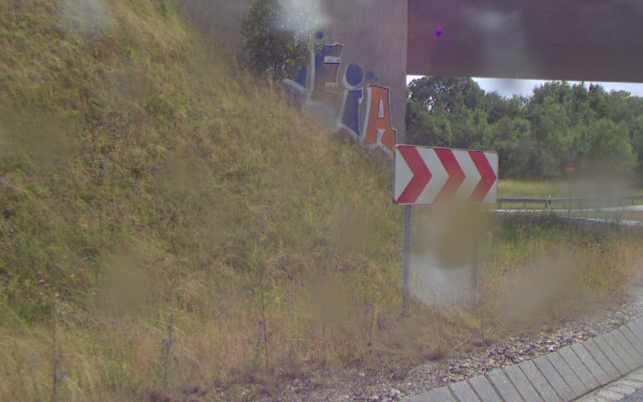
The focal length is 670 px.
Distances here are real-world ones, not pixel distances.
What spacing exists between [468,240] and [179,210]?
17.6 feet

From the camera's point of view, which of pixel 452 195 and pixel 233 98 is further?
pixel 233 98

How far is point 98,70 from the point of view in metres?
10.1

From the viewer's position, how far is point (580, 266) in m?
7.87

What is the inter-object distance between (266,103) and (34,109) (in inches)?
173

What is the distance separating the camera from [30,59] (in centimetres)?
967

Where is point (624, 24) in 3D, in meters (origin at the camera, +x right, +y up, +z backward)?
(8.42, 4.69, -18.12)

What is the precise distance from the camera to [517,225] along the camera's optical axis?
44.8ft

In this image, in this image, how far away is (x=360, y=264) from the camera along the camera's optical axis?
8.52m

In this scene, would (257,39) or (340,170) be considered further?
(257,39)

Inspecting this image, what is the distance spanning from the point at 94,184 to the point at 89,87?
2.11 metres

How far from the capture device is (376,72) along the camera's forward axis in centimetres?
1651

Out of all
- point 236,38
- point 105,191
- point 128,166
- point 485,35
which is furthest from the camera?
point 485,35

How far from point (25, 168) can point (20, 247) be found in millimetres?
1355

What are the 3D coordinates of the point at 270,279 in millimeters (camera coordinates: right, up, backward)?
(-549, -821, -7515)

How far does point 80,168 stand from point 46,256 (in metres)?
1.65

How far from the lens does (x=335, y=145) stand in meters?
12.5

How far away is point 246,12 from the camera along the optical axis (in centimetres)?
1315

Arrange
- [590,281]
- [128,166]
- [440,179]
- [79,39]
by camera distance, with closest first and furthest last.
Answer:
[440,179] < [590,281] < [128,166] < [79,39]

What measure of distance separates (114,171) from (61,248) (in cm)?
165

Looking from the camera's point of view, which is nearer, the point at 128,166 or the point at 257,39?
the point at 128,166

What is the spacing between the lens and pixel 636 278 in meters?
7.73

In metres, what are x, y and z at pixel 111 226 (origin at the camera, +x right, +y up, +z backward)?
(-2.24, -0.26, -7.36)
